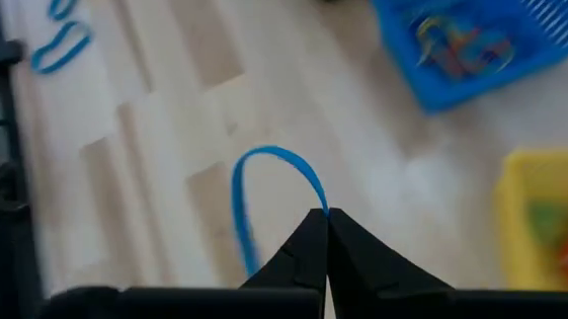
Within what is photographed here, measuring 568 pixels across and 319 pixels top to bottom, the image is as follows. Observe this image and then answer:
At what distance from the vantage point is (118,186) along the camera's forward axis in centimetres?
30.1

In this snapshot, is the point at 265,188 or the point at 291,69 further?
the point at 291,69

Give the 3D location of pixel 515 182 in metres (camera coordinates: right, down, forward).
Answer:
(0.144, 0.014, 0.198)

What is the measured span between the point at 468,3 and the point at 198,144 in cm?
28.0

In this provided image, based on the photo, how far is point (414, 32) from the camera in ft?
0.974

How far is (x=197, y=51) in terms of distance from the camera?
0.335m

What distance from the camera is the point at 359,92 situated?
29.3cm

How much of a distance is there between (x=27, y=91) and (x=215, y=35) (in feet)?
0.683

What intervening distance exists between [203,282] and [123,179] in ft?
0.398

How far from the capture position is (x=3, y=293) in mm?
283

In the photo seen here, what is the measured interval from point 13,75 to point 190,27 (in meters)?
0.202

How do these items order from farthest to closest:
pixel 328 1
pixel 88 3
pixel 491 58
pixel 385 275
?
1. pixel 88 3
2. pixel 328 1
3. pixel 491 58
4. pixel 385 275

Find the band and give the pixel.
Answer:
(321, 204)

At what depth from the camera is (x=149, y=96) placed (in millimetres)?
327

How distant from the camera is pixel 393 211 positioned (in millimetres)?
256

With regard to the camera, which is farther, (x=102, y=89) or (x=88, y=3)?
(x=88, y=3)

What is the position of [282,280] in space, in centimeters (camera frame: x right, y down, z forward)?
(0.0, 2.2, 6.0)

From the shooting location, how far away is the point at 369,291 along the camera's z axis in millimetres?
59
